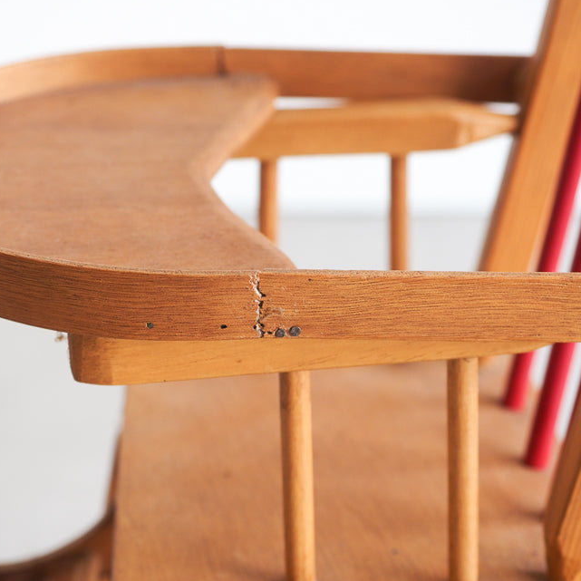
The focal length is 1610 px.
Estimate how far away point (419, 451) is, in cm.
115.8
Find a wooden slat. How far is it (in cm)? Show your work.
Position in the image: (256, 358)
Opposite edges: (73, 362), (537, 343)
Size in the image = √((537 - 73)² + (362 - 343)²) = 464 px
Physical size ≈ 25.7 cm
Distance from the camera = focal length · physical size / size in the image = 1610 · 25.7 / 464 = 89.2 cm
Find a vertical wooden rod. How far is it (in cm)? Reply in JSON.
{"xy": [463, 477], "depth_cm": 94.5}
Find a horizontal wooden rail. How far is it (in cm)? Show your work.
Position in the image: (382, 74)
Opposite edges: (222, 65), (521, 80)
Size in the image = √((521 - 222)² + (80 - 65)²) = 299 px
Physical size ≈ 24.0 cm
Distance from the camera = focal length · physical size / size in the image = 1610 · 24.0 / 299 = 129.2 cm
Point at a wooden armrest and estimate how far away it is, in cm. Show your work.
Position in the image: (377, 127)
Opposite edges: (236, 152), (517, 118)
Size in the image = √((517 - 236)² + (152 - 118)²) = 283 px
Physical size ≈ 21.7 cm
Distance from the camera = focal length · physical size / size in the image = 1610 · 21.7 / 283 = 123.5 cm
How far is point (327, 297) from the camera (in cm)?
83.3
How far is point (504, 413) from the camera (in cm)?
122.7
